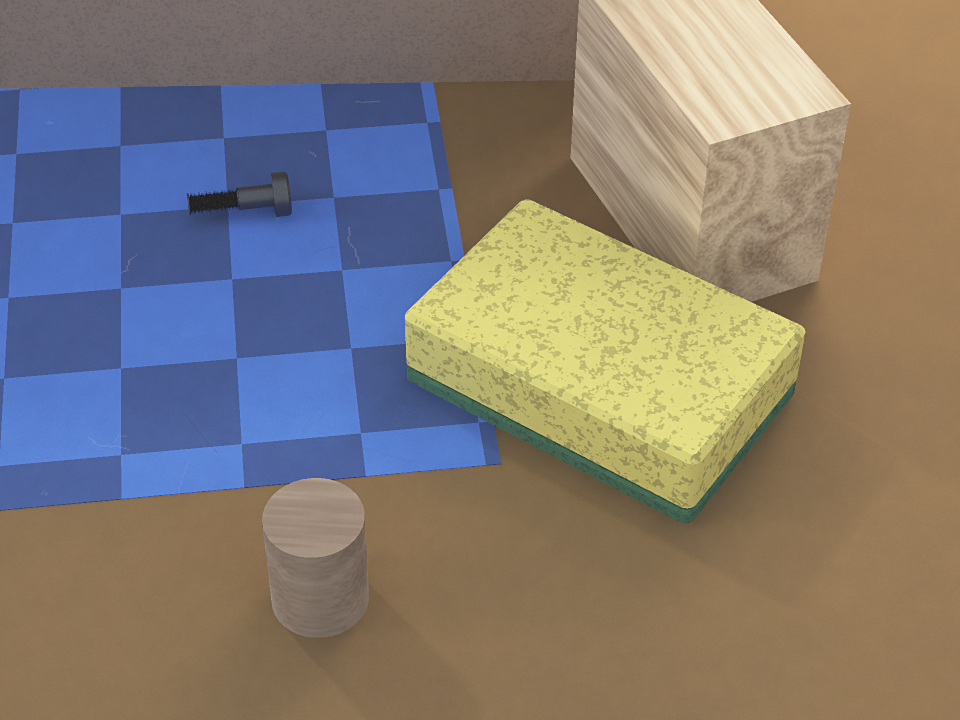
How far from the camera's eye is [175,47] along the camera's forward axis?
705mm

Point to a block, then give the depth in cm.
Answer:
[708,138], 58.4 cm

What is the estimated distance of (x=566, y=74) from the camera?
2.362 feet

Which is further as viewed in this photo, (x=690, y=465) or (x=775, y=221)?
(x=775, y=221)

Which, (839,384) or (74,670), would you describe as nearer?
(74,670)

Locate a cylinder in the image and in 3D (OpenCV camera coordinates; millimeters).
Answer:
(316,557), at (-44, 53, 522)

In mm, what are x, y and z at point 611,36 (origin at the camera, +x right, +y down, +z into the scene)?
(42, -104, 626)

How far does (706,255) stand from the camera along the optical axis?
61.7 centimetres

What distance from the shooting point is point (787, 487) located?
1.928 ft

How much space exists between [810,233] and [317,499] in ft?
0.642

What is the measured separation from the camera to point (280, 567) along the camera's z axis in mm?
530

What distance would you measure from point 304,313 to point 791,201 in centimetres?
16.1

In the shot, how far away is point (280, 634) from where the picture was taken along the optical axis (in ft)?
1.801

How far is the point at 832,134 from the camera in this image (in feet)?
1.974

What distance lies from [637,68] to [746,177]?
0.051 meters

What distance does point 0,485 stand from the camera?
585 mm

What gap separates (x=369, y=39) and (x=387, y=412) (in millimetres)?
165

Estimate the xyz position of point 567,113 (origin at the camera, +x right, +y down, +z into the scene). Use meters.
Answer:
(0.032, -0.090, 0.709)
